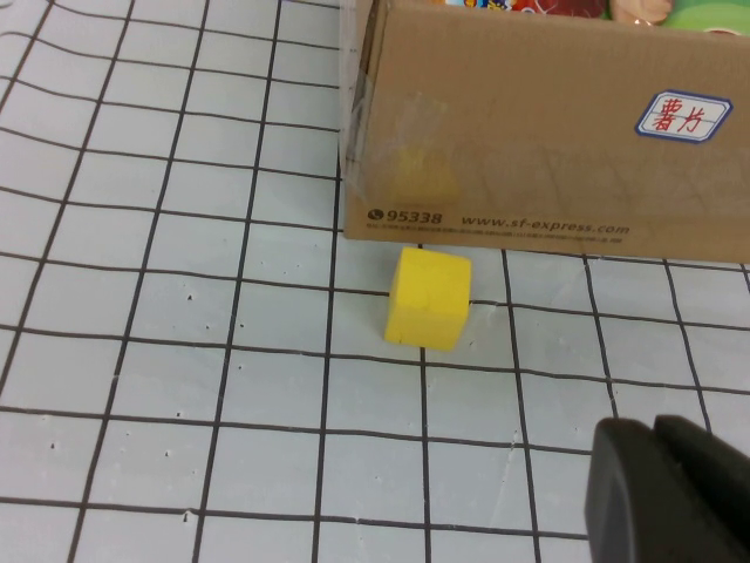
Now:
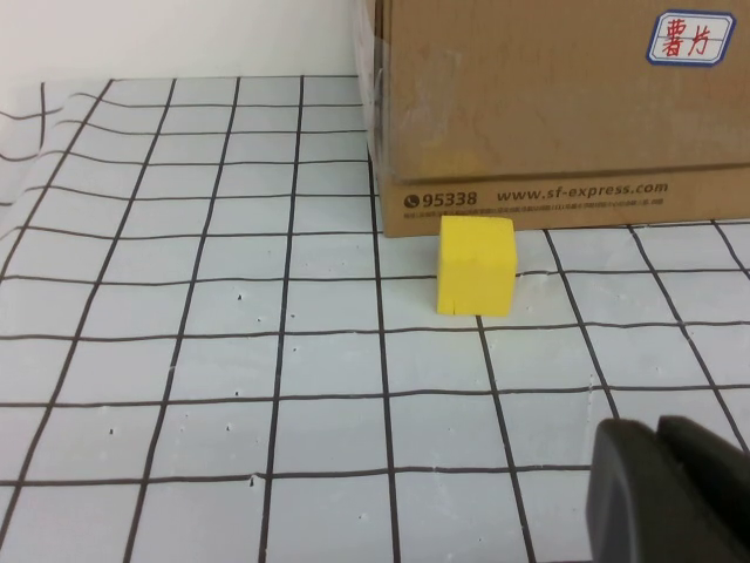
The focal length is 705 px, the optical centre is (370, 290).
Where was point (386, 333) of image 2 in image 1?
[331, 358]
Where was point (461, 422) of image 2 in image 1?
[388, 470]
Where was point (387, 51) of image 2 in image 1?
[370, 88]
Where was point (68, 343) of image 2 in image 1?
[11, 333]
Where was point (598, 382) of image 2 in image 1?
[520, 440]
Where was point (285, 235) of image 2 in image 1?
[243, 221]
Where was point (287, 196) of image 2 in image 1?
[250, 168]
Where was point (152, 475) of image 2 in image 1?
[91, 500]
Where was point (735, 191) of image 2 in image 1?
[692, 240]
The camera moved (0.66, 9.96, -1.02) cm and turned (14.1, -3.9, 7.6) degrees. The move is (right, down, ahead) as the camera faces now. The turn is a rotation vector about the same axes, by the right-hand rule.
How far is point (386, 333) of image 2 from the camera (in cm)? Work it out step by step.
Same point in image 1: (331, 358)
Lens distortion: small
Corrected for the turn = (331, 358) rotated by (-14.1, 3.9, -7.6) degrees = (400, 542)
Parallax in y = 542 - 333 = 209 px
Pixels from centre = 542 - 290 = 252 px
Depth = (focal length × move down - pixels from centre × move ahead) / parallax = (705 × 9.96 - 252 × (-1.02)) / 209 = (7021.8 - (-257.04)) / 209 = 7278.84 / 209 = 34.8 cm
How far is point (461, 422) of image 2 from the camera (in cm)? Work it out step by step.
Same point in image 1: (388, 470)
Lens distortion: small
Corrected for the turn = (388, 470) rotated by (-14.1, 3.9, -7.6) degrees = (479, 665)
Parallax in y = 665 - 422 = 243 px
Pixels from centre = 665 - 290 = 375 px
Depth = (focal length × move down - pixels from centre × move ahead) / parallax = (705 × 9.96 - 375 × (-1.02)) / 243 = (7021.8 - (-382.5)) / 243 = 7404.3 / 243 = 30.5 cm
